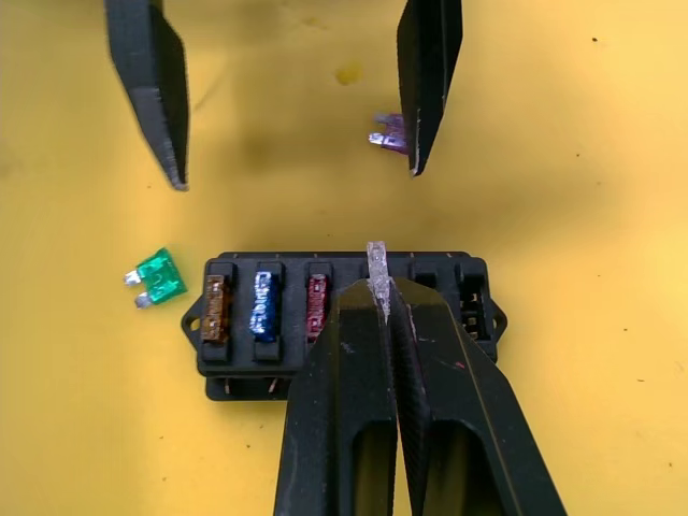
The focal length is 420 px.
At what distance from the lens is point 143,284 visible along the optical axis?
148 millimetres

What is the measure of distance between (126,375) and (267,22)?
15.8 centimetres

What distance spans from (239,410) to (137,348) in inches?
1.61

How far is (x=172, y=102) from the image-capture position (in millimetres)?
119

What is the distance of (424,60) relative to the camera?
12.0cm

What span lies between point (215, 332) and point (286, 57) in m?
0.127

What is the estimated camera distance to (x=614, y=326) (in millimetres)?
149

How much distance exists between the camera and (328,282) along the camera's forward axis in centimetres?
12.3

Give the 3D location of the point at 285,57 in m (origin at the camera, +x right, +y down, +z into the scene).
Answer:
(-0.026, -0.086, 0.182)

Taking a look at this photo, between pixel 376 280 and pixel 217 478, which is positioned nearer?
pixel 376 280

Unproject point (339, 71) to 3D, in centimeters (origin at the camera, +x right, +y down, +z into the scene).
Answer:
(-0.3, -7.9, 18.1)

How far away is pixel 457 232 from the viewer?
0.517ft

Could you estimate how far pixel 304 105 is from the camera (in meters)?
0.174

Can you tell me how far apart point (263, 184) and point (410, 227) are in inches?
2.29

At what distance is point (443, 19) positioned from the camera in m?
0.119

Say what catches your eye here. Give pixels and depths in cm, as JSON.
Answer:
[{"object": "thin grey fuse", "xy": [376, 271], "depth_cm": 10.4}]

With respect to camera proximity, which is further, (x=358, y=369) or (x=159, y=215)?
(x=159, y=215)

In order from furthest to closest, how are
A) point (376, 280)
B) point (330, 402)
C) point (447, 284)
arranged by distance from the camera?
point (447, 284), point (376, 280), point (330, 402)
